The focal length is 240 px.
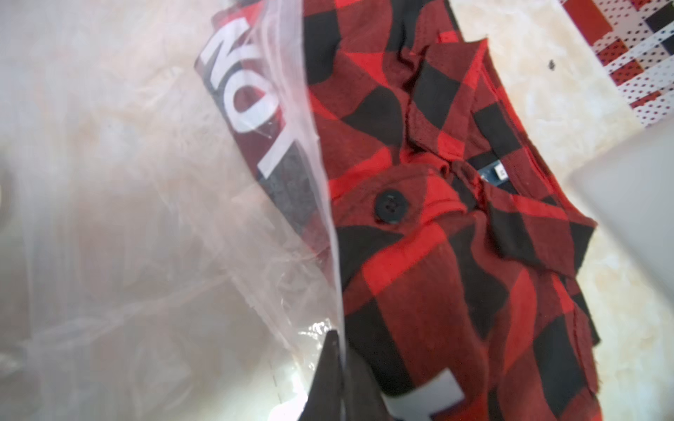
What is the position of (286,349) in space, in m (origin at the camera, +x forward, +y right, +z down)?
(0.143, -0.032, 0.080)

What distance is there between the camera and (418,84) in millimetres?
164

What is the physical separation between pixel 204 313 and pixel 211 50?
6.64 inches

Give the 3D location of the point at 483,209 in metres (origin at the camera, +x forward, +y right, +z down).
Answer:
(0.152, 0.092, 0.001)

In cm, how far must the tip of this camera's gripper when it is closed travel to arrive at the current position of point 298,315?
6.0

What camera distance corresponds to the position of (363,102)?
0.497 ft

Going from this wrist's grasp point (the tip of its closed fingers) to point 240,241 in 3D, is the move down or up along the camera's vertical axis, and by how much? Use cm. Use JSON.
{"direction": "up", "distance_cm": 3.1}

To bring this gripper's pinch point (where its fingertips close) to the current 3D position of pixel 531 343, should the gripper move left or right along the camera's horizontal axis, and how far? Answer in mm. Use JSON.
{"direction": "right", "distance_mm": 109}

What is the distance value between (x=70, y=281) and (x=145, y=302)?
0.131ft

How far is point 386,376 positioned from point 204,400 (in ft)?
0.38

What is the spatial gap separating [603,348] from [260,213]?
0.913 feet

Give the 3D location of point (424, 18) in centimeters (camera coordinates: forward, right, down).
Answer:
(18.5, 6.7, -14.0)

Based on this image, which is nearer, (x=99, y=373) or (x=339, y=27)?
(x=99, y=373)

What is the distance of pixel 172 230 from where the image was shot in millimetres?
144

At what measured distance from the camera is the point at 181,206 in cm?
14.8

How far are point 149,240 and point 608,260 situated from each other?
351 mm

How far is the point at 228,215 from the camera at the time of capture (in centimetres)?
15.2

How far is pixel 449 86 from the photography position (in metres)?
0.17

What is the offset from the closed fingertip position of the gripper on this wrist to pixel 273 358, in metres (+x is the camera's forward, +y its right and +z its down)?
(0.045, -0.039, 0.033)

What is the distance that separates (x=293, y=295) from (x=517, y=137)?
19.5cm

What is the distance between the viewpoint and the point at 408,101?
0.528 ft

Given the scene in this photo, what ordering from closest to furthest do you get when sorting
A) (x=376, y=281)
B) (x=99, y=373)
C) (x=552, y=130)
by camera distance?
1. (x=376, y=281)
2. (x=99, y=373)
3. (x=552, y=130)

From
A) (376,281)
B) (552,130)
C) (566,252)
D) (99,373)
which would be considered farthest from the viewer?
(552,130)

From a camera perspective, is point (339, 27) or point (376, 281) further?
point (339, 27)

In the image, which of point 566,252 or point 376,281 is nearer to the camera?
point 376,281

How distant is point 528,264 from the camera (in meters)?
0.14

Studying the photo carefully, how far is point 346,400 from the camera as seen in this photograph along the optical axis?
64 millimetres
